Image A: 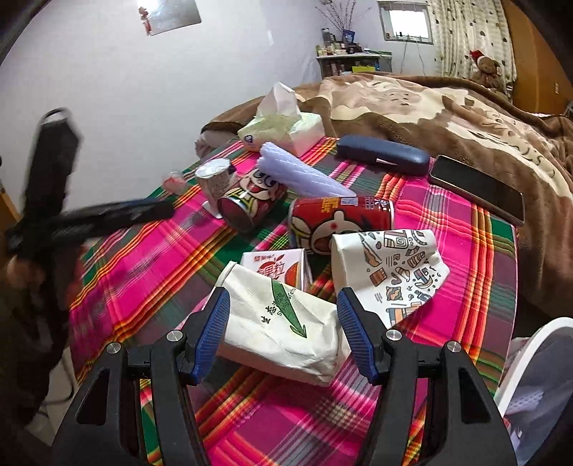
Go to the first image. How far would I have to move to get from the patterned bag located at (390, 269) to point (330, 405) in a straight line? Approximately 10.7 centimetres.
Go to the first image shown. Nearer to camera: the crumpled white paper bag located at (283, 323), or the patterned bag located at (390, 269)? The crumpled white paper bag.
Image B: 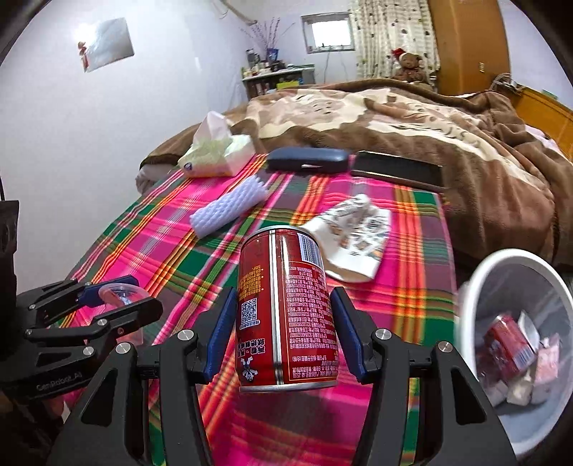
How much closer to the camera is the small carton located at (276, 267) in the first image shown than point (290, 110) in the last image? 76.2 centimetres.
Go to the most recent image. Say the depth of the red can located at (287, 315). Approximately 9.0 centimetres.
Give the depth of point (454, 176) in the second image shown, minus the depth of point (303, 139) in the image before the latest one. 5.9 centimetres.
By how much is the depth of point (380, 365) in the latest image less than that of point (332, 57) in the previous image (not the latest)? 161.9 centimetres.
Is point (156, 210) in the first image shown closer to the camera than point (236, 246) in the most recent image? Yes.
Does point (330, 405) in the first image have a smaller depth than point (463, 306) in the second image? Yes.
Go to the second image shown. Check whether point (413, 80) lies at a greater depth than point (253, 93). No.
